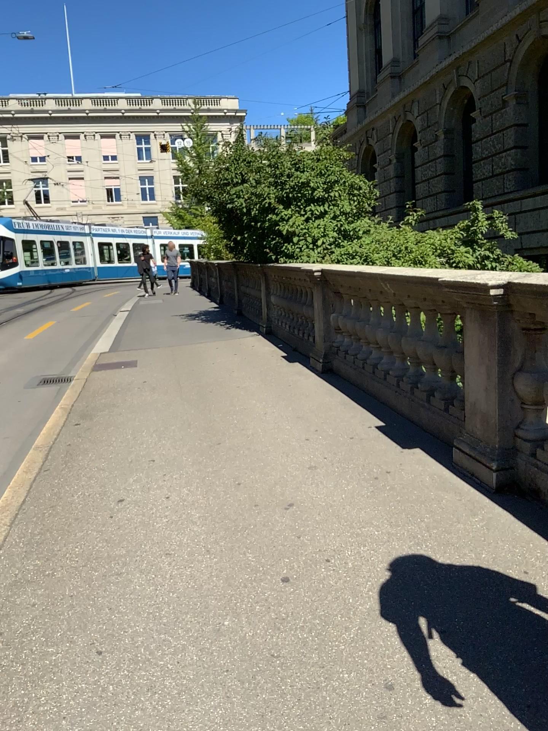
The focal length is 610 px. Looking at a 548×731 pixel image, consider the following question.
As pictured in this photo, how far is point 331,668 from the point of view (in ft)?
6.27

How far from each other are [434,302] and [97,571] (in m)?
2.49

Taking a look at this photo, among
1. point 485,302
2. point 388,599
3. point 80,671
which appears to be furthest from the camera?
point 485,302

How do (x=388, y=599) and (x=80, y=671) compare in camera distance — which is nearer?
(x=80, y=671)

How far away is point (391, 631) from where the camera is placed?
2.06 metres

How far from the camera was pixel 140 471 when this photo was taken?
3.75 meters

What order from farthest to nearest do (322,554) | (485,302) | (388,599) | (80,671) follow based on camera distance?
1. (485,302)
2. (322,554)
3. (388,599)
4. (80,671)

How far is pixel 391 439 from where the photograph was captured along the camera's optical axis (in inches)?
159

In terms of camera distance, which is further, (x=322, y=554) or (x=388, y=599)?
(x=322, y=554)

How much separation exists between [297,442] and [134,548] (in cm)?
157

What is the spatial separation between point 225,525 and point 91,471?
1224 mm

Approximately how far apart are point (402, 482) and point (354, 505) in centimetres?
38

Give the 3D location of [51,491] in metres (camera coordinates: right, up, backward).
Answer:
(-1.29, -0.73, -3.50)

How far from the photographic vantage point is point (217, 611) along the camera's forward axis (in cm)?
226

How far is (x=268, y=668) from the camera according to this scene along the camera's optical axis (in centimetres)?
193

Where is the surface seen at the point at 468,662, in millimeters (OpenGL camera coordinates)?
(594, -921, -1877)

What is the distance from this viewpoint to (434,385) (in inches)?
159

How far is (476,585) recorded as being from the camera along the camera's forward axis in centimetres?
230

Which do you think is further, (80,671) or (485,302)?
(485,302)

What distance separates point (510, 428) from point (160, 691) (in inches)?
79.6

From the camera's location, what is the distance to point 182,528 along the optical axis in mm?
2949

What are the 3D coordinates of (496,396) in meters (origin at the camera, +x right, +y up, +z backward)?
(1.11, -0.17, -3.05)

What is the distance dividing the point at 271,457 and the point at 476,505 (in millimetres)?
1354
